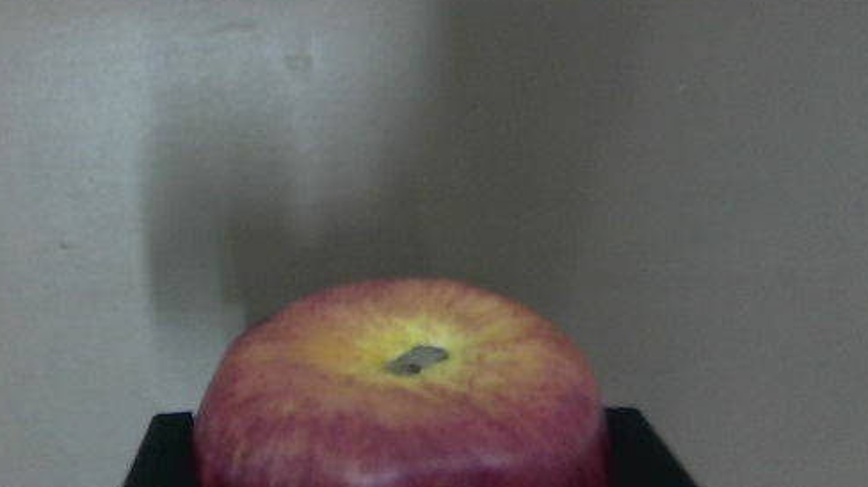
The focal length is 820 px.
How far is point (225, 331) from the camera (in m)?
0.179
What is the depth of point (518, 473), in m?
0.121
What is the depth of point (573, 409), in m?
0.135
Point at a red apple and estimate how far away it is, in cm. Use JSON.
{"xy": [397, 423], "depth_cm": 12.4}
